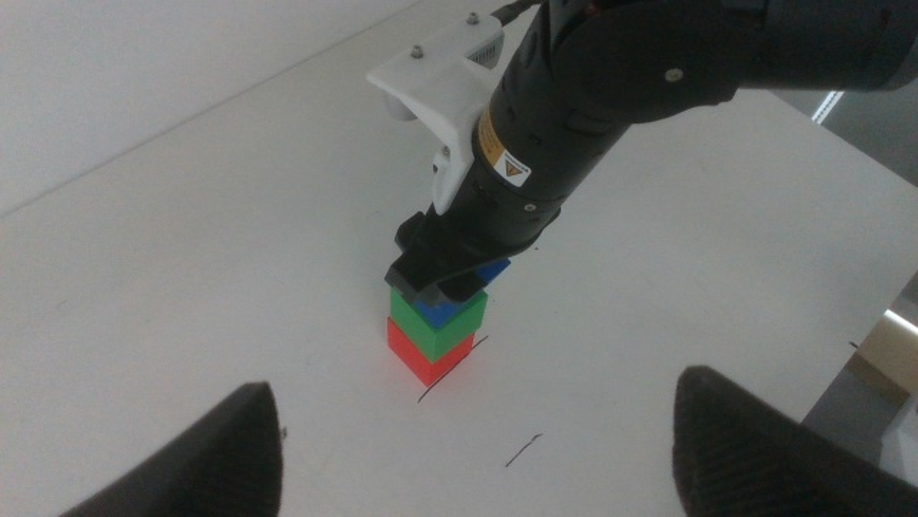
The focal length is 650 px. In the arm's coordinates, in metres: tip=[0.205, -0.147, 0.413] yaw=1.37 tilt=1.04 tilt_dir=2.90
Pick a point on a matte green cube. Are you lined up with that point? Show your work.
Matte green cube: at (435, 342)
Spot straight below the gripper: below the picture
Error right in the picture ≈ -0.009 m
Error up in the picture ≈ 0.183 m
Picture right, in the arm's axes = (cos(yaw), sin(yaw)) = (cos(1.37), sin(1.37)) = (0.199, 0.980)
Picture up, in the arm's axes = (-sin(yaw), cos(yaw)) = (-0.980, 0.199)
Move = error right × picture right + error up × picture up = -0.009 × (0.199, 0.980) + 0.183 × (-0.980, 0.199) = (-0.181, 0.028) m
Target = tip + move = (0.205, -0.147) + (-0.181, 0.028) = (0.024, -0.119) m
Length of the move = √((-0.181)² + 0.028²) = 0.183 m
Lined up (within 0.02 m)? 0.183 ≥ 0.02, so no
